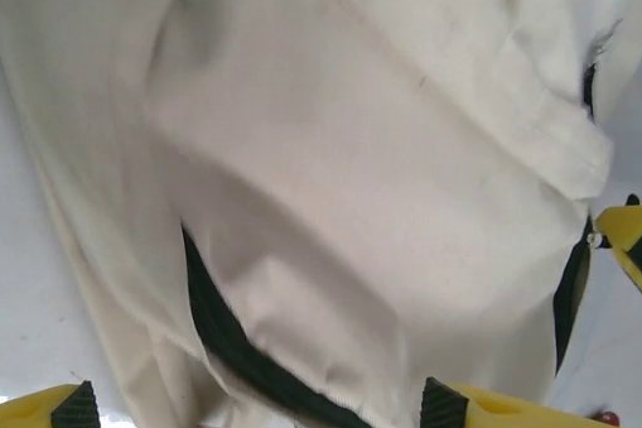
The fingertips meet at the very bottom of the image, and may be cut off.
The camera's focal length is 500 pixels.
### How far does the cream fabric @ x=346, y=97 sit to either side of the jaws?
1. right: 4.5 centimetres 2. left: 4.5 centimetres
1

### What is the distance between the camera and the cream fabric @ x=346, y=97?
1. 24.7 centimetres 2. 44.7 centimetres 3. 81.1 centimetres
1

### To aim the TCP right at the cream fabric @ x=346, y=97, is that up or down in the image?
1. down 2. up
2

